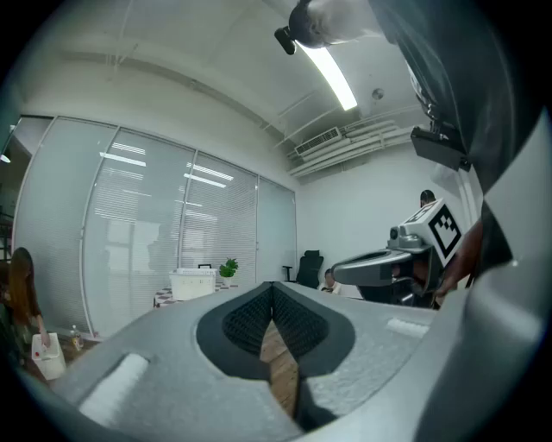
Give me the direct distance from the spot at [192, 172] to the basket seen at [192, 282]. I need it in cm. 136.5 cm
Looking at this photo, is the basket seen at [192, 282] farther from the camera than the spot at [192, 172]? no
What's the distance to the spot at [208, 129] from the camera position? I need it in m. 1.707 m
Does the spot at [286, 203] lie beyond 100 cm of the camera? yes
